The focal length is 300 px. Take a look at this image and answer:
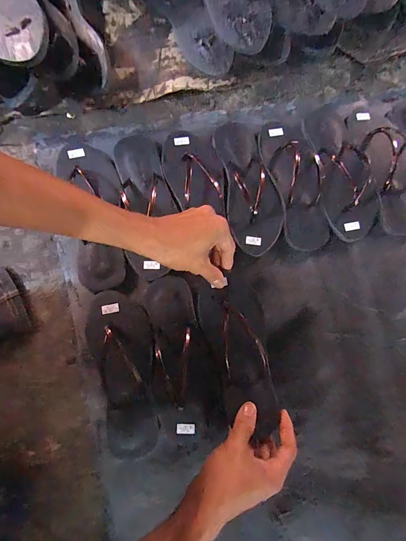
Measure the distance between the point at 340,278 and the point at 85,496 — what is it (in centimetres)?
48.2

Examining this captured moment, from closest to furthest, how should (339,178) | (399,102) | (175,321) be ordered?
1. (175,321)
2. (339,178)
3. (399,102)

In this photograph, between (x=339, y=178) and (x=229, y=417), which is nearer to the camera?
(x=229, y=417)

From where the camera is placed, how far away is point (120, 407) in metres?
0.418

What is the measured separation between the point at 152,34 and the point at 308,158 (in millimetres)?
352

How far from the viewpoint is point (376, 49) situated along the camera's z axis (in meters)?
0.563

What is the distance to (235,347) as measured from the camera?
0.426 m

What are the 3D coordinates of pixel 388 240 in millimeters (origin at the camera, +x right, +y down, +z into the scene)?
(302, -48, 489)

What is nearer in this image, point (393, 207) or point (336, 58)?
point (393, 207)

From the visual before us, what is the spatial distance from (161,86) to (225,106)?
0.373 ft

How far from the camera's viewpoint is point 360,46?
1.829 feet

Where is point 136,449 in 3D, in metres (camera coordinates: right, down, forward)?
(-0.090, 0.244, 0.408)

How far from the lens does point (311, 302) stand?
47.1cm

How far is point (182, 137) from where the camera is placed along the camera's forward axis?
49.0cm

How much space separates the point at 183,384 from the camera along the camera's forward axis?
423mm

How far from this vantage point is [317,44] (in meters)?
0.544

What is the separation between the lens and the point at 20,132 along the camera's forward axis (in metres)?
0.497

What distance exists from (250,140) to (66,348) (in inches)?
17.51

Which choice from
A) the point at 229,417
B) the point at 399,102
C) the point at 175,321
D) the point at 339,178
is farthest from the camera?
the point at 399,102

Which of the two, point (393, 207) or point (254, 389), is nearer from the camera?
point (254, 389)

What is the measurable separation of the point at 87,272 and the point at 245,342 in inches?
9.98

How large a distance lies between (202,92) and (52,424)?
57.3 cm

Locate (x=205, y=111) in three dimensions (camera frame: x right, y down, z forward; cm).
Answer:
(0.5, -27.4, 51.6)
